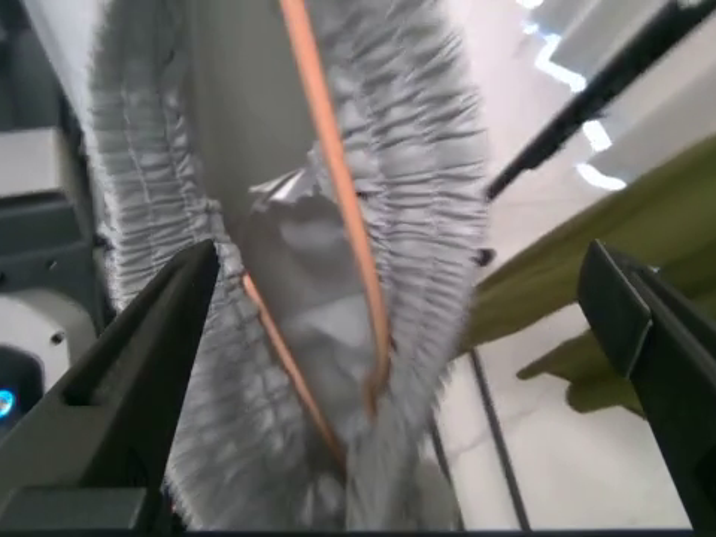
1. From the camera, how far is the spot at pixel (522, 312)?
The depth is 0.545 m.
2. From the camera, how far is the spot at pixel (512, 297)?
The depth is 0.548 m.
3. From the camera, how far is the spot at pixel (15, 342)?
The depth is 0.306 m.
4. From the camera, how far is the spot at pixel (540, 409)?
The depth is 1.096 m.
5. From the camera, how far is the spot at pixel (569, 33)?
The depth is 1.411 m.
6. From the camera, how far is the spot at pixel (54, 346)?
The depth is 0.308 m.
